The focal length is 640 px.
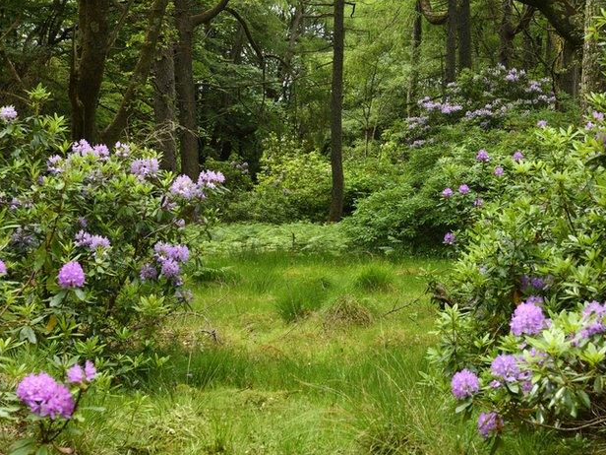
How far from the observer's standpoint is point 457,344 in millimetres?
2764

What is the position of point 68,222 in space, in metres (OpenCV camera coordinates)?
(-1.26, -0.03, 3.61)

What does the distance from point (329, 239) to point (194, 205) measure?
4.66 m

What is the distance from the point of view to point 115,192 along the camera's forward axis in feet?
12.7

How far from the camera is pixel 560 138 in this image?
10.1ft

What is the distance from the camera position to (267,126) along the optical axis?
809 inches

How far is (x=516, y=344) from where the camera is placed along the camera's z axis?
211cm

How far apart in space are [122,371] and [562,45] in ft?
33.1

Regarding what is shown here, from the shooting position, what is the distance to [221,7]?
34.0 feet

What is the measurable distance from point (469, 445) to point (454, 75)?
11871mm

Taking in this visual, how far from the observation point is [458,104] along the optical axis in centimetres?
1176

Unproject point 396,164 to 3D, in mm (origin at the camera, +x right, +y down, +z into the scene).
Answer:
(1702, -1131, 11406)

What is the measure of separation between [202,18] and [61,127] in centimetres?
699

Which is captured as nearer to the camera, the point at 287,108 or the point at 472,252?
the point at 472,252

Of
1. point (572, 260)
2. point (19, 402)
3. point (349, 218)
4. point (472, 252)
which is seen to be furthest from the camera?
point (349, 218)

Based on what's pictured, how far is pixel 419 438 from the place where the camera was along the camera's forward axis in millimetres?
2606

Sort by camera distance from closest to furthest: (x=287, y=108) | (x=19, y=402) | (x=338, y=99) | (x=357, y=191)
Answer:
(x=19, y=402)
(x=338, y=99)
(x=357, y=191)
(x=287, y=108)

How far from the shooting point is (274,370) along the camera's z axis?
394cm

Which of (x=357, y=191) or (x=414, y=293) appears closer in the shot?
(x=414, y=293)

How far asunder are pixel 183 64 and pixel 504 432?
1083cm

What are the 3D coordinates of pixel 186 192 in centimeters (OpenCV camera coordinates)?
(-70, -21, 397)

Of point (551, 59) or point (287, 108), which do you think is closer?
point (551, 59)

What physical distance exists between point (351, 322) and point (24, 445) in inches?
136
